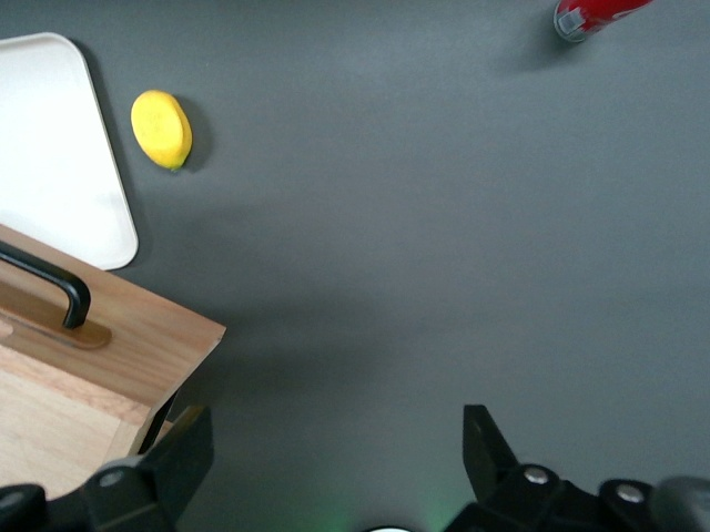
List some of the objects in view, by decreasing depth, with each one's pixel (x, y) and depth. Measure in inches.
- white tray: [61, 186]; 20.3 in
- yellow lemon: [161, 128]; 18.3 in
- wooden box: [85, 397]; 9.7 in

